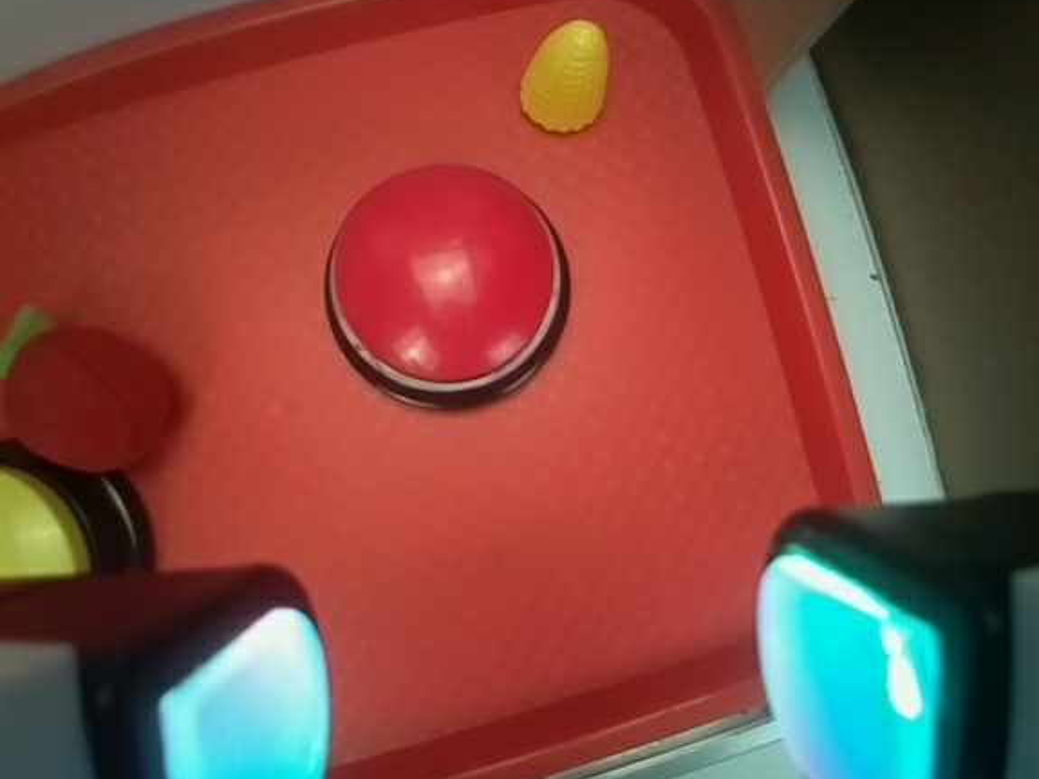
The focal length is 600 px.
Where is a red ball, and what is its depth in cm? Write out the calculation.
Pixel: (87, 400)
Edge pixels: (54, 462), (122, 338)
Size in the image = √((122 − 54)² + (462 − 338)²) = 141 px
Actual size ≈ 4.3 cm
Distance from the camera = focal length × actual size / size in the image = 600 × 4.3 / 141 = 18.3 cm
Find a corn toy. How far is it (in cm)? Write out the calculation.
Pixel: (564, 76)
Edge pixels: (558, 133), (571, 20)
Size in the image = √((571 − 558)² + (133 − 20)²) = 114 px
Actual size ≈ 4.1 cm
Distance from the camera = focal length × actual size / size in the image = 600 × 4.1 / 114 = 21.6 cm
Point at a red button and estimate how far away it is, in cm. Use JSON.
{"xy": [447, 284], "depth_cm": 18.1}
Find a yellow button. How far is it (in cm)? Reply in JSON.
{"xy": [35, 521], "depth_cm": 17.2}
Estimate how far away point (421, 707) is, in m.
0.21
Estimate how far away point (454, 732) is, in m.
0.21
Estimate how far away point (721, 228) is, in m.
0.23
